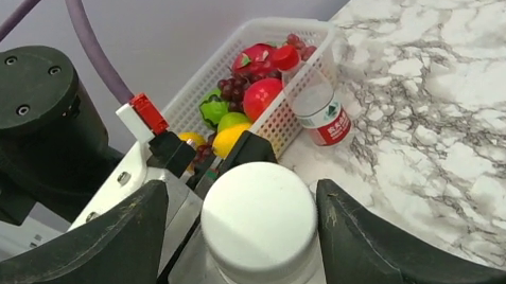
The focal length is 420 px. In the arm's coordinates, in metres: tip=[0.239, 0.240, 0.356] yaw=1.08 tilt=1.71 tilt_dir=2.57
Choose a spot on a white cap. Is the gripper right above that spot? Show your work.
White cap: pixel (260, 219)
Where the gripper would land: (240, 189)
Error right in the picture ≈ 0.008 m
Error up in the picture ≈ -0.016 m
Picture right, in the arm's axes = (cos(yaw), sin(yaw)) = (cos(1.08), sin(1.08)) = (0.471, 0.882)
Picture up, in the arm's axes = (-sin(yaw), cos(yaw)) = (-0.882, 0.471)
Move = error right × picture right + error up × picture up = 0.008 × (0.471, 0.882) + (-0.016) × (-0.882, 0.471) = (0.018, 0.000) m
New position = tip + move = (0.239, 0.240) + (0.018, 0.000) = (0.257, 0.240) m
Distance to move = √(0.018² + 0.000²) = 0.018 m
Lined up (within 0.02 m)? 0.018 < 0.02, so yes
